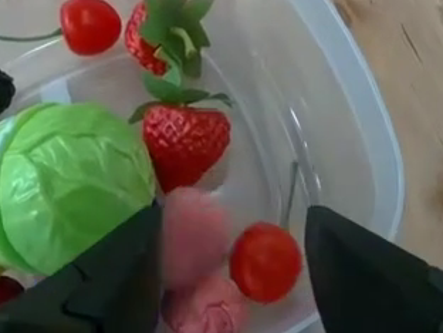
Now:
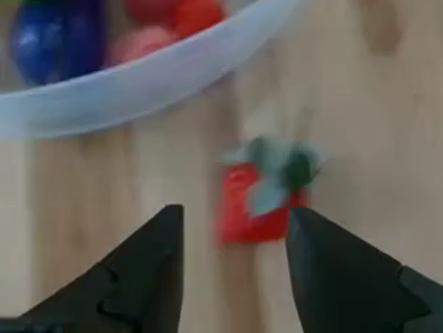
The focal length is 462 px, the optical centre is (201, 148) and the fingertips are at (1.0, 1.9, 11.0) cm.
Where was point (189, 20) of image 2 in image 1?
[257, 268]
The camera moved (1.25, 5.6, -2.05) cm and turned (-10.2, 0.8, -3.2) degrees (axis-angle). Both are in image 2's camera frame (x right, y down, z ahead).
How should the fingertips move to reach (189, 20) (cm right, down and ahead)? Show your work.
In image 1: (257, 268)
Lens distortion: small
Corrected for the turn = (257, 268) rotated by (10.2, -0.8, 3.2) degrees = (245, 186)
Shift in y = 186 − 20 = 166 px
Pixels from centre = 186 − 148 = 38 px
Depth = (focal length × move down − pixels from centre × move ahead) / shift = (462 × 5.6 − 38 × (-2.05)) / 166 = (2587.2 − (-77.9)) / 166 = 2665.1 / 166 = 16.1 cm
Right of the camera = (x − centre x) × depth / focal length = (189 − 201) × 16.1 / 462 = -0.4 cm
Down from the camera = (y − centre y) × depth / focal length = (20 − 148) × 16.1 / 462 = -4.5 cm
From the fingertips = (right, down, depth) − fingertips = (-0.4, -4.5, 16.1) − (1.0, 1.9, 11.0) = (-1.4, -6.4, 5.1) cm
If I closed now, would that point be between the fingertips? no
